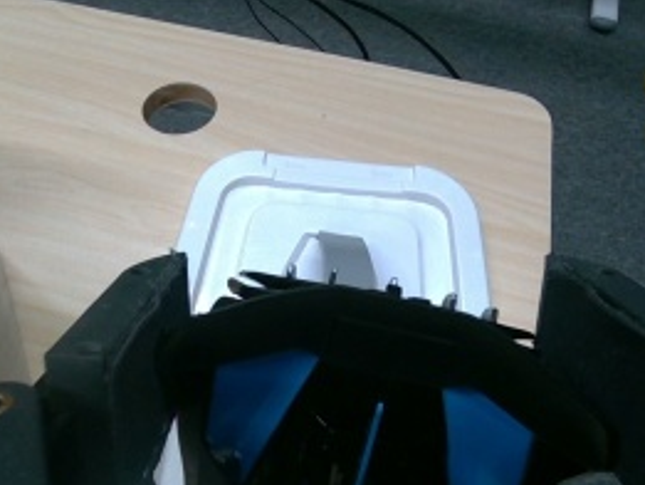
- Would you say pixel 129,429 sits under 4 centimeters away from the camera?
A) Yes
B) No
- B
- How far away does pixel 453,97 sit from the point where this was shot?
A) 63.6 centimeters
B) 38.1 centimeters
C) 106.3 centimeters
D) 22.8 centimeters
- B
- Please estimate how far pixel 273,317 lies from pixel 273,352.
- 0.5 centimeters
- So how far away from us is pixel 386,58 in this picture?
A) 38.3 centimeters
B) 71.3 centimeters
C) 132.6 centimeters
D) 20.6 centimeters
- C
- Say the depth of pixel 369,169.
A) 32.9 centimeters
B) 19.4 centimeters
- A
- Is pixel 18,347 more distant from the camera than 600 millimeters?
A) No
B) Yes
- A
